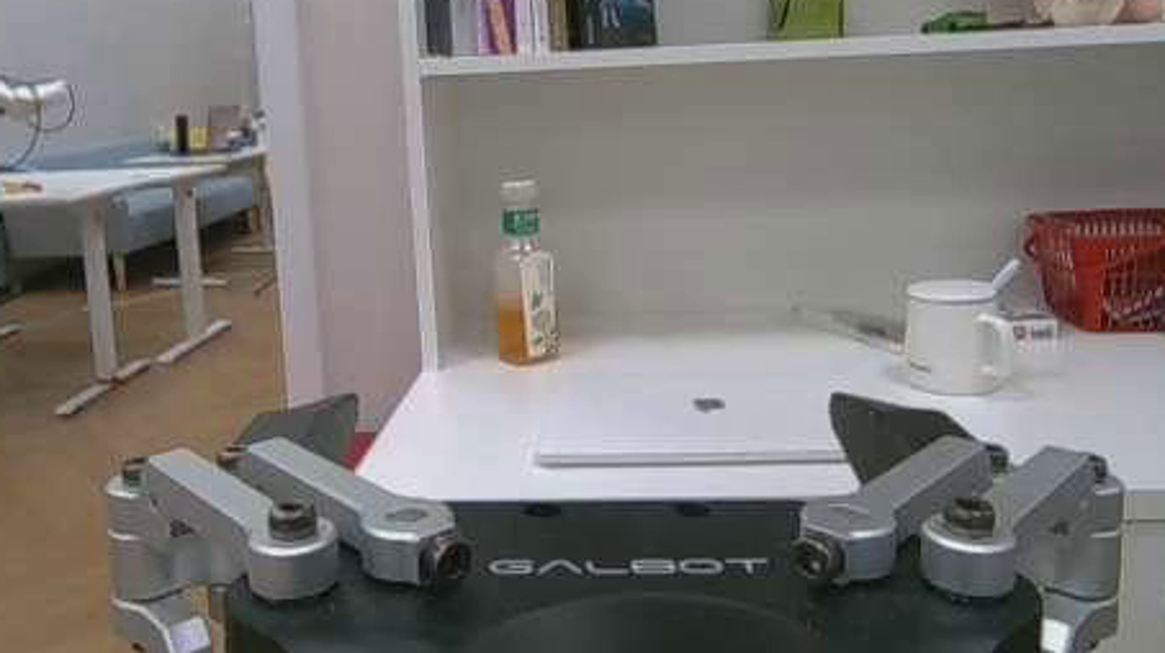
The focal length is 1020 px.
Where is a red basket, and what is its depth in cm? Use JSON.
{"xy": [1114, 268], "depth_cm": 112.2}
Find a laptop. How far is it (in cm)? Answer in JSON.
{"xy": [605, 417], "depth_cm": 92.8}
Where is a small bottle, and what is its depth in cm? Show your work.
Location: (525, 294)
Endpoints: (519, 181), (529, 363)
Size in pixels = sqrt((529 - 519)^2 + (363 - 181)^2) = 182 px
True size ≈ 20.3 cm
Depth = focal length * true size / size in pixels = 1020 * 20.3 / 182 = 113.8 cm
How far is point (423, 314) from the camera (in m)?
1.124
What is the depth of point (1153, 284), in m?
1.125
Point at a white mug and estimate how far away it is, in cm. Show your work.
Location: (960, 345)
Endpoints: (960, 281), (960, 394)
Size in pixels = 394 - 281 = 113 px
True size ≈ 10.8 cm
Depth = focal length * true size / size in pixels = 1020 * 10.8 / 113 = 97.5 cm
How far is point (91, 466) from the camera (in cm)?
277.4
